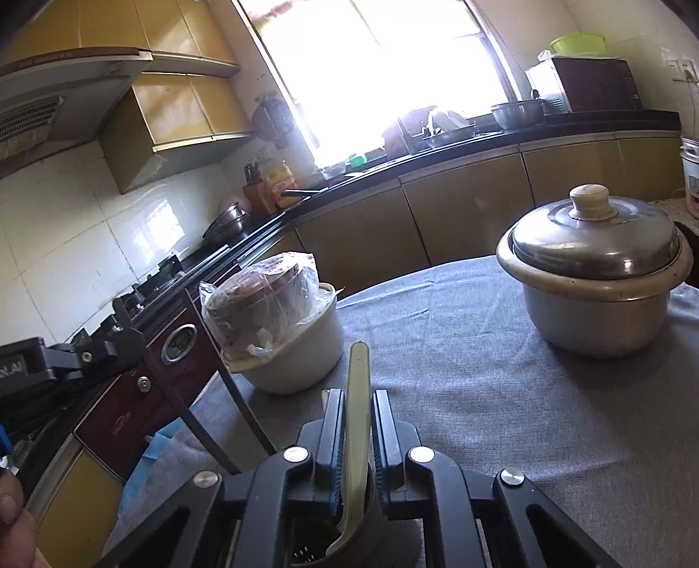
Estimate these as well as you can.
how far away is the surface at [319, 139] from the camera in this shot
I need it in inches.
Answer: ~60 in
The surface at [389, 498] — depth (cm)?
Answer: ~6 cm
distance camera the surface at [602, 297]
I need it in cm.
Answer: ~16 cm
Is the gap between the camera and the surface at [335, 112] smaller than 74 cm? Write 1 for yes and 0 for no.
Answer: 0
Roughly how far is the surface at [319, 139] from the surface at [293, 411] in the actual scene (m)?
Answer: ~1.53 m
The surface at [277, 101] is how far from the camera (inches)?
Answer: ~54 in
